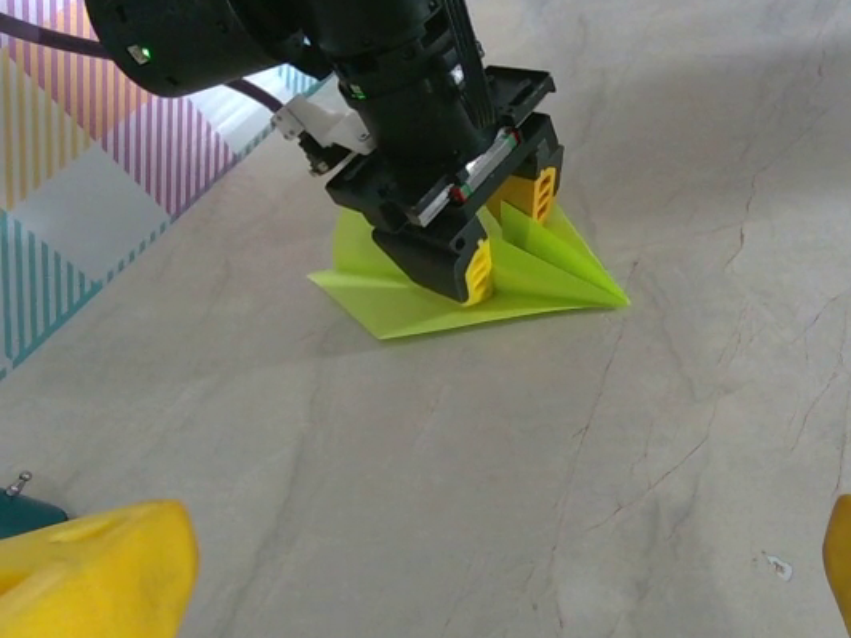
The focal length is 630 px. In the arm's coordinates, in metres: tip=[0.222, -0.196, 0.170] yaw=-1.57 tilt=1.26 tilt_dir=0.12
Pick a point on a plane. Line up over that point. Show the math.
Plane: at (400, 307)
Going straight down, the gripper lands: below the image
Offset right in the image ≈ -0.115 m
Offset up in the image ≈ 0.211 m
Image right, in the arm's axes = (cos(yaw), sin(yaw)) = (cos(-1.57), sin(-1.57)) = (0.001, -1.000)
Image up, in the arm's axes = (-sin(yaw), cos(yaw)) = (1.000, 0.001)
Move = offset right × image right + offset up × image up = -0.115 × (0.001, -1.000) + 0.211 × (1.000, 0.001) = (0.211, 0.115) m
New position = tip + move = (0.222, -0.196) + (0.211, 0.115) = (0.433, -0.081) m
Distance to move = √(0.211² + 0.115²) = 0.240 m
Already lined up (within 0.02 m)? 0.240 ≥ 0.02, so no
